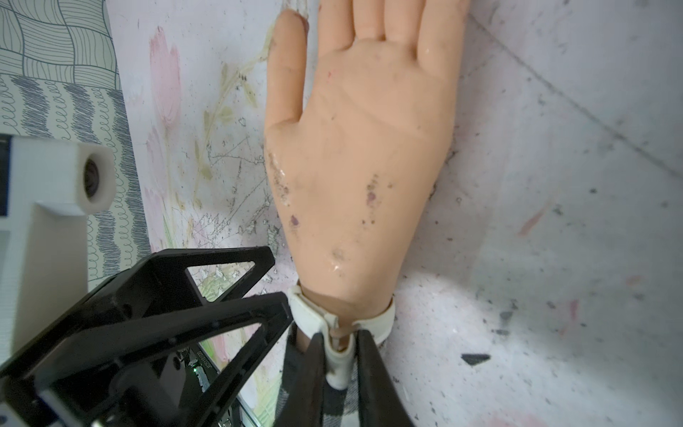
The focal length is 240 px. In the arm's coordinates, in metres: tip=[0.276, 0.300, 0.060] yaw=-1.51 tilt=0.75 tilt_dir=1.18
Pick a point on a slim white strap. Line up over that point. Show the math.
Slim white strap: pixel (314, 319)
Going straight down, the gripper lands at: (396, 296)
Offset right in the picture ≈ -0.009 m
Offset up in the picture ≈ 0.009 m (measured parallel to the ground, though from here the point appears below the landing spot)
Picture right, in the arm's axes = (cos(yaw), sin(yaw)) = (cos(-1.51), sin(-1.51)) = (0.061, -0.998)
Picture up, in the arm's axes = (-sin(yaw), cos(yaw)) = (0.998, 0.061)
Move = offset right · picture right + offset up · picture up = -0.009 · (0.061, -0.998) + 0.009 · (0.998, 0.061) = (0.008, 0.010) m
New position = tip + move = (0.276, 0.300) + (0.008, 0.010) = (0.284, 0.310) m
Length of the move = √(0.008² + 0.010²) = 0.013 m
Lined up already (within 0.02 m)? 0.013 < 0.02, so yes
